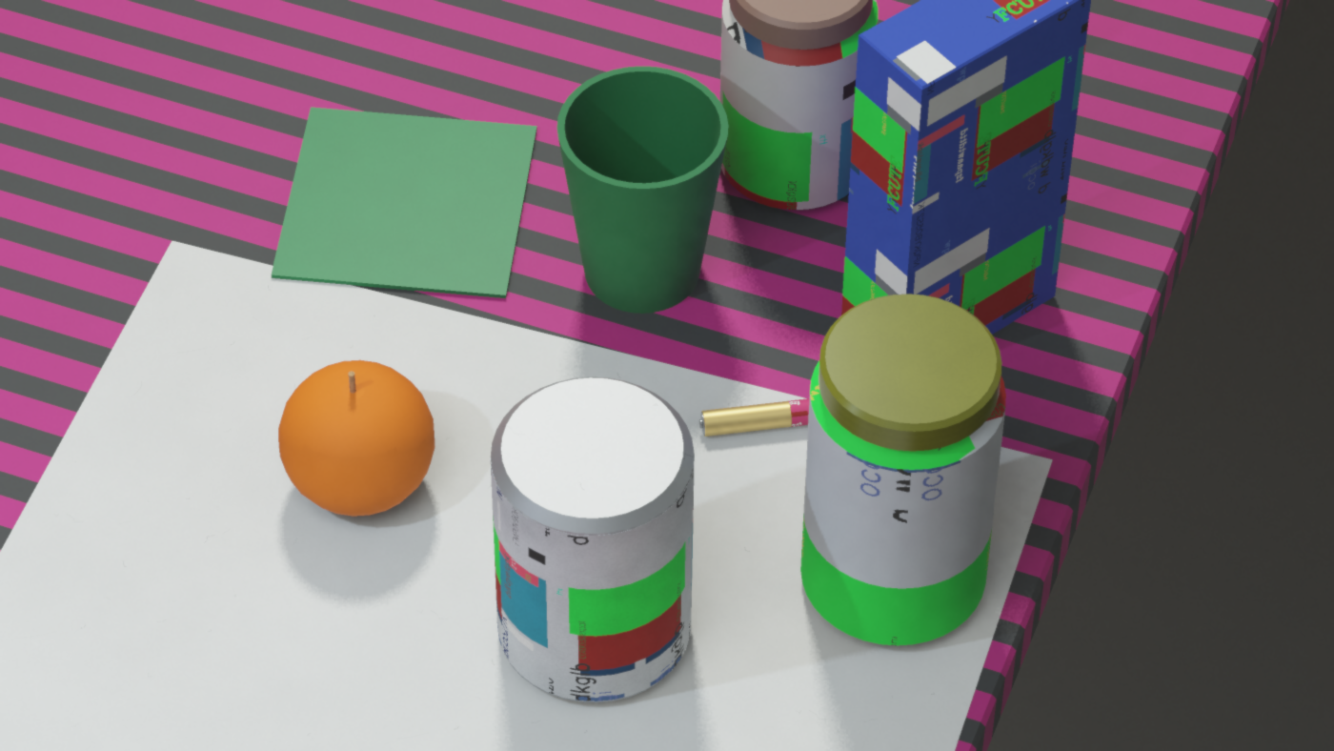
is the camera less than 2.3 m away from the jar seen at (x=901, y=469)
a: Yes b: No
Answer: a
Tell me the distance from the viewpoint to the can seen at (x=593, y=537).
a: 1.41 m b: 0.67 m
Answer: a
Looking at this photo, what's the depth of the surface at (x=310, y=227)?
a: 0.54 m b: 1.65 m c: 0.31 m d: 0.94 m
Answer: b
The cup seen at (x=642, y=145) is how far from the camera?
a: 3.74 m b: 1.62 m c: 2.46 m
Answer: b
So how far away from us is the box seen at (x=964, y=153) in this picture?
a: 1.51 m b: 2.12 m
Answer: a
